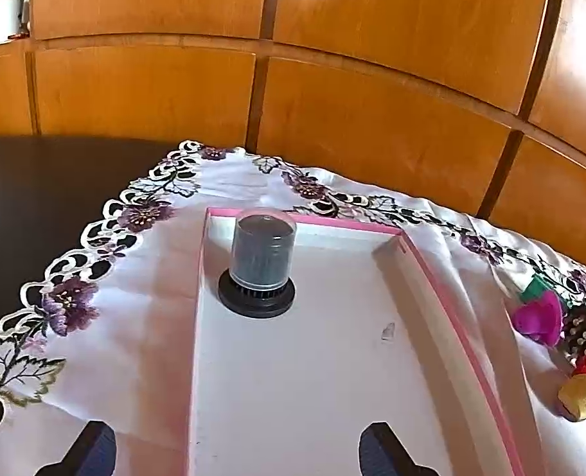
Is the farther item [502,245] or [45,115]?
[45,115]

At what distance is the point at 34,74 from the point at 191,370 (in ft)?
1.991

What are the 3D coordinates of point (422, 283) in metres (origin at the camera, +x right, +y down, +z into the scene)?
(0.112, 0.035, 0.328)

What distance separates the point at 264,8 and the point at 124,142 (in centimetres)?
28.1

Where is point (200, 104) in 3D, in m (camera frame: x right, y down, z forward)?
(-0.130, -0.204, 0.558)

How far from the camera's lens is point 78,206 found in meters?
0.375

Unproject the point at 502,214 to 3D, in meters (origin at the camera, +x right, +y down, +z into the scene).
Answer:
(0.349, -0.054, 0.595)

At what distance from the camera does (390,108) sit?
537 mm

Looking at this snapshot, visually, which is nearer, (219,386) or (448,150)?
(219,386)

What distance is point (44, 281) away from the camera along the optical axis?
275 mm

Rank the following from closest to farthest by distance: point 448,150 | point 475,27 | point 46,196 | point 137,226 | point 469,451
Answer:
point 469,451
point 137,226
point 46,196
point 475,27
point 448,150

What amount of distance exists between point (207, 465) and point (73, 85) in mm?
606

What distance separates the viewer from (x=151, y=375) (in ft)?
0.726

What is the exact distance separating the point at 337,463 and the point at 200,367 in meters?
0.102

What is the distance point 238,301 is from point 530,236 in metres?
0.564

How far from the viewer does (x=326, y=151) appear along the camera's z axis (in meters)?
0.583

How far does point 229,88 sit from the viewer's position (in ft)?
1.777

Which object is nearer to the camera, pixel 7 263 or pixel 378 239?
pixel 7 263

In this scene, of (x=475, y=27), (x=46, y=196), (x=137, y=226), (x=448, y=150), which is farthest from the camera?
(x=448, y=150)

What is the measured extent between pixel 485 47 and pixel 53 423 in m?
0.631

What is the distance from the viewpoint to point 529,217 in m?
0.587

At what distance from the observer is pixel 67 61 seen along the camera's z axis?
520mm

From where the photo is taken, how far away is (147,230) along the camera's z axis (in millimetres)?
349
